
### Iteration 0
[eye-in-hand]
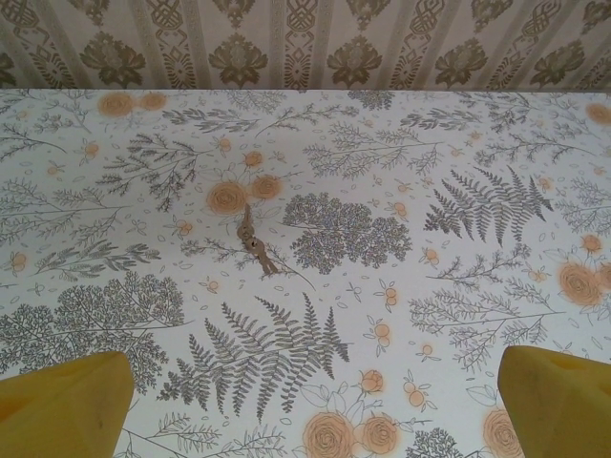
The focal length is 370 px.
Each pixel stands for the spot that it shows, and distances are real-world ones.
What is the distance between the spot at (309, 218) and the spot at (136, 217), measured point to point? roughly 17cm

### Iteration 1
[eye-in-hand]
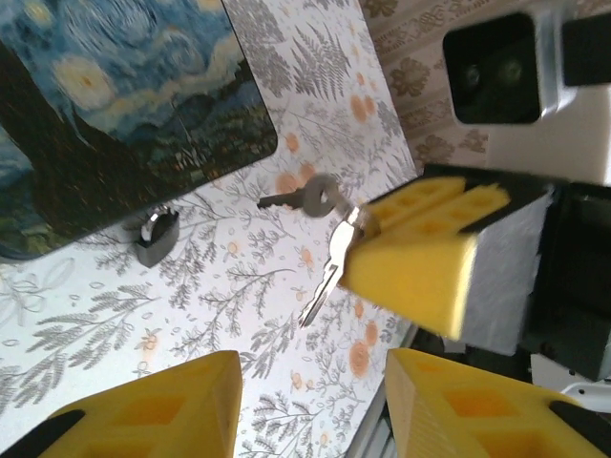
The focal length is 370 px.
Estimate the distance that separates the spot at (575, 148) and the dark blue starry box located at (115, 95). roughly 20cm
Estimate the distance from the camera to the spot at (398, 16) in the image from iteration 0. roughly 41cm
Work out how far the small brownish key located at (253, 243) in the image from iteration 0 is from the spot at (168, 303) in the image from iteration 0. roughly 9cm

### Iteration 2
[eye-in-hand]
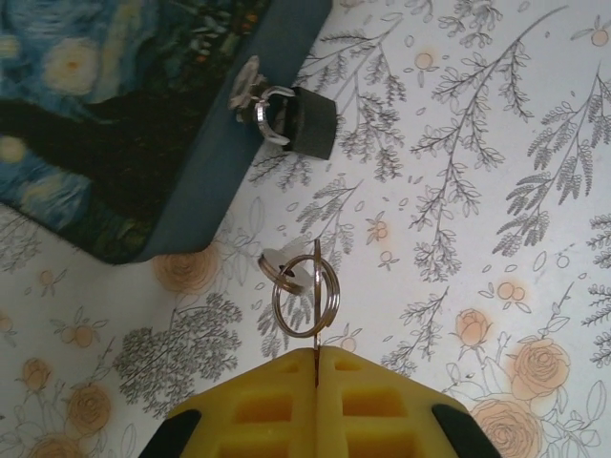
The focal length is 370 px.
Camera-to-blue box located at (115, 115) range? roughly 14cm
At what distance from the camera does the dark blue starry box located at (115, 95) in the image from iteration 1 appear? roughly 17cm
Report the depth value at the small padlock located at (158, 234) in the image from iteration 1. roughly 22cm

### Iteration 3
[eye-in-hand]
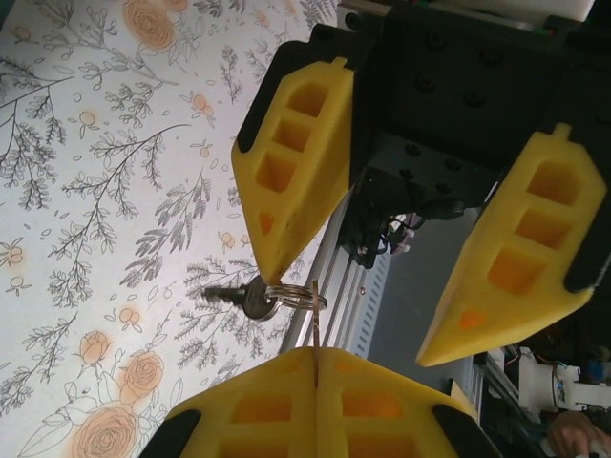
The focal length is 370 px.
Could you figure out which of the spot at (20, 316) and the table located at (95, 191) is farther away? the table located at (95, 191)
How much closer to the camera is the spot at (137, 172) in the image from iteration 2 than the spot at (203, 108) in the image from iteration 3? 17cm

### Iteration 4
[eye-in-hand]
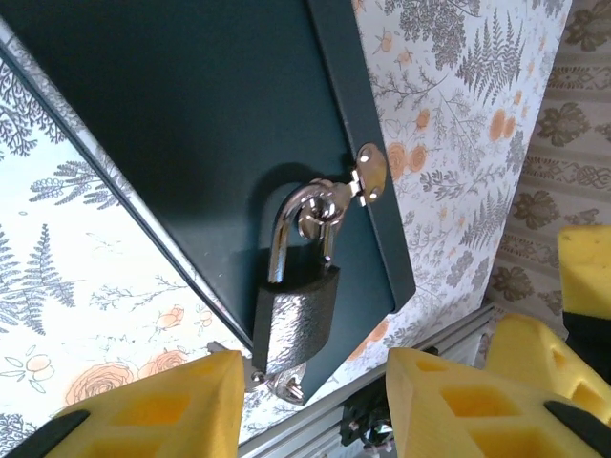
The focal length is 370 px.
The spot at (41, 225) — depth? roughly 18cm
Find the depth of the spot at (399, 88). roughly 32cm
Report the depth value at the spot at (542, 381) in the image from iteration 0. roughly 8cm
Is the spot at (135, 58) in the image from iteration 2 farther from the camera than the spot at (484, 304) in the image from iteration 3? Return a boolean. true
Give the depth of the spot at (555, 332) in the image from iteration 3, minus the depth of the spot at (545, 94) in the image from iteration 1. 310cm
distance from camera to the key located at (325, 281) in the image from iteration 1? roughly 12cm
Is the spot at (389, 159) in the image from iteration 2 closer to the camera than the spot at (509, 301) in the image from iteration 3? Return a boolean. false
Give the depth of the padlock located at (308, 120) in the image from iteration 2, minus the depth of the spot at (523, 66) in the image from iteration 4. -29cm
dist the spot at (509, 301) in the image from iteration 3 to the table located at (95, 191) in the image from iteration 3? roughly 24cm
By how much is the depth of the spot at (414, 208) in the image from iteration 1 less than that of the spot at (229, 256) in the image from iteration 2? 8cm
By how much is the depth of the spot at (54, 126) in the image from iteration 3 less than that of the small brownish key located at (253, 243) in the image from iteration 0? 14cm
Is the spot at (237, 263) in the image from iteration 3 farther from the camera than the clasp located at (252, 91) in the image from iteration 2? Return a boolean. true
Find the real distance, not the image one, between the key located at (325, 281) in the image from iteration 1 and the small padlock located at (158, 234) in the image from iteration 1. roughly 14cm
